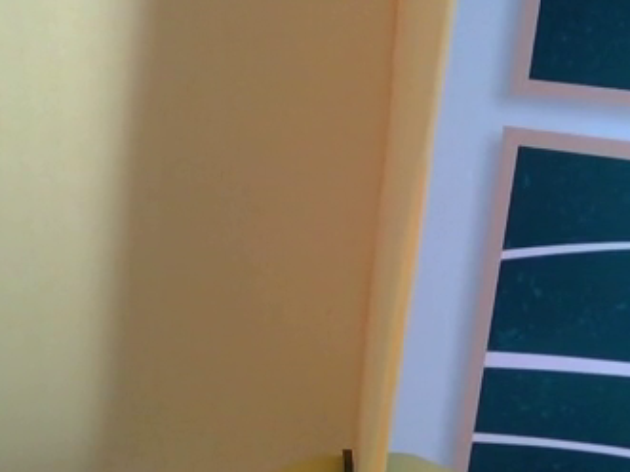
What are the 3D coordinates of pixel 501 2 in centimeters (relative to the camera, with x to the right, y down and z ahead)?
(12.1, -15.1, 47.9)

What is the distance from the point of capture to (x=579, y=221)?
1.575 feet

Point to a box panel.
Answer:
[398, 143]

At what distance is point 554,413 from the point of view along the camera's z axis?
0.496 m

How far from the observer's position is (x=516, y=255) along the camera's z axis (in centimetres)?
49.2

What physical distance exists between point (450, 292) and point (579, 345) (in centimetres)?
9.1

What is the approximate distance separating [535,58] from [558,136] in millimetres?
52

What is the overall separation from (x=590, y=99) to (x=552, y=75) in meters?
0.029

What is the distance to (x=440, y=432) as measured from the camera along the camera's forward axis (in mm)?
516

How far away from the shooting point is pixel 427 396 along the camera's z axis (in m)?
0.515

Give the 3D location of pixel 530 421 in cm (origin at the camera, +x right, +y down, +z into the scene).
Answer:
(14.4, 12.4, 50.0)

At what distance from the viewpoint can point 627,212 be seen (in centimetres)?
47.2

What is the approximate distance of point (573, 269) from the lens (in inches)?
19.05

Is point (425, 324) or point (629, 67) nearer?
point (629, 67)

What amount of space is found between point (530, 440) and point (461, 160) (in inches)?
7.61

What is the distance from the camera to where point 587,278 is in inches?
19.00
